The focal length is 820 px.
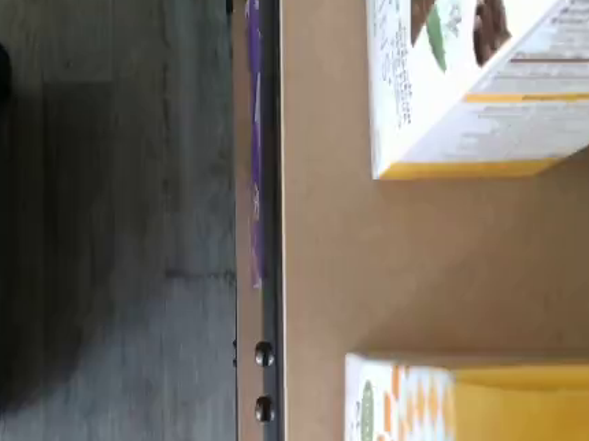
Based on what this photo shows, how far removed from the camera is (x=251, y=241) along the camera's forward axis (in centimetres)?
86.2

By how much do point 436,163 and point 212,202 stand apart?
764 mm

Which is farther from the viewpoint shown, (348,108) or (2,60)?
(2,60)

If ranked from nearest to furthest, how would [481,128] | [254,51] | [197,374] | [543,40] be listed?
[543,40], [481,128], [254,51], [197,374]

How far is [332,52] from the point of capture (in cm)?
27.7

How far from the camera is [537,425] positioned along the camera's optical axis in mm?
129

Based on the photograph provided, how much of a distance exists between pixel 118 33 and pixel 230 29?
0.458ft

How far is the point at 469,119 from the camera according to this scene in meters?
0.20

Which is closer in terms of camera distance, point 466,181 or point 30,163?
point 466,181

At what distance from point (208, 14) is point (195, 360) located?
42.9 centimetres

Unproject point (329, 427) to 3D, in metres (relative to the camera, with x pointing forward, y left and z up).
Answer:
(0.259, -0.011, -0.065)

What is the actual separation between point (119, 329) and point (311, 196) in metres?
0.74

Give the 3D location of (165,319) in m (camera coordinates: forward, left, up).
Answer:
(0.972, 0.154, -0.118)

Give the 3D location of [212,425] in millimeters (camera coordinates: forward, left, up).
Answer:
(960, 95, -239)

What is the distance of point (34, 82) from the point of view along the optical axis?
100.0cm

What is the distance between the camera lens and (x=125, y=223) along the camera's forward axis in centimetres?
98.5

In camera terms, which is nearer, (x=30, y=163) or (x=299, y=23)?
(x=299, y=23)

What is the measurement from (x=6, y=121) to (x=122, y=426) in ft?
1.28

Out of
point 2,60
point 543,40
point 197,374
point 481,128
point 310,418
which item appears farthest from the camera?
point 197,374

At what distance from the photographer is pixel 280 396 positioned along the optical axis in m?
0.28

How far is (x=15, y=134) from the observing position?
38.91 inches

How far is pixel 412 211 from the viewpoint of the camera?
0.888 ft

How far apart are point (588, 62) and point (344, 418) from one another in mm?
142
